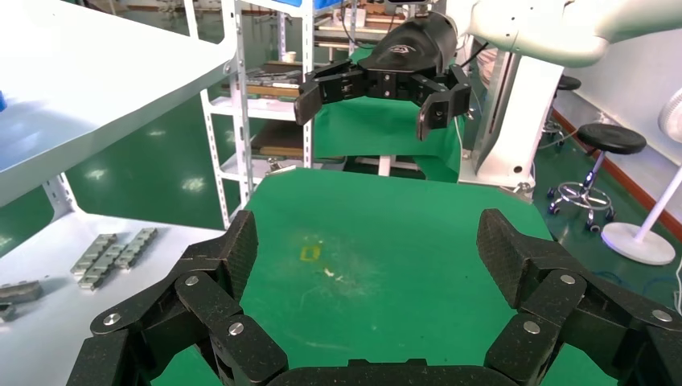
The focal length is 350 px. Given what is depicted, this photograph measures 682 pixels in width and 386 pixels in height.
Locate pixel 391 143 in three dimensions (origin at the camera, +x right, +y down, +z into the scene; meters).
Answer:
(0.184, -0.200, 1.303)

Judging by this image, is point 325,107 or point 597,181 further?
point 597,181

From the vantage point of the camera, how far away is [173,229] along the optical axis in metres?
0.750

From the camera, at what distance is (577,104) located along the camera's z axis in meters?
2.895

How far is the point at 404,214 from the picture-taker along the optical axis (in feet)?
2.216

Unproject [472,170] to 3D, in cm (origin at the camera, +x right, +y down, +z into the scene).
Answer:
(71.3, -14.9, 190.8)

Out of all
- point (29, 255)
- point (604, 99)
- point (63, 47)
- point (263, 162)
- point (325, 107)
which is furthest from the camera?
point (604, 99)

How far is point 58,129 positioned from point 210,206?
5.583ft

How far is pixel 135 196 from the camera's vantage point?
197.3 centimetres

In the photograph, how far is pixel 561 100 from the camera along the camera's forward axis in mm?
3143

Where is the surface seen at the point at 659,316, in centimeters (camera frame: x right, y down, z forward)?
(8.3, 3.1, 9.0)

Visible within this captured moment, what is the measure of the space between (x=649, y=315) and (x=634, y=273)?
2102 mm

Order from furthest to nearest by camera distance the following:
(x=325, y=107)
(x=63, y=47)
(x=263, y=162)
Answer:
(x=263, y=162) → (x=325, y=107) → (x=63, y=47)

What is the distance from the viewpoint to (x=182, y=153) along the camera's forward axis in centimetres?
240.1

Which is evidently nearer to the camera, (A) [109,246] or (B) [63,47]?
(B) [63,47]

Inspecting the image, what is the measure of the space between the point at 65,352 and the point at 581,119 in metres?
3.417

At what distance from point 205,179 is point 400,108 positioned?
1401 millimetres

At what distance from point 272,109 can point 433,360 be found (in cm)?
113.9

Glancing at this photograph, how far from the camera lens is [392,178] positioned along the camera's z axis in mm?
781

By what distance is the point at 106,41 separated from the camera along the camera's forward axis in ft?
1.677

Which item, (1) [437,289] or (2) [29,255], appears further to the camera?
(2) [29,255]

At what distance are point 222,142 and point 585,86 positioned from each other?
2.889 meters

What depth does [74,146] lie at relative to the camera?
0.916ft
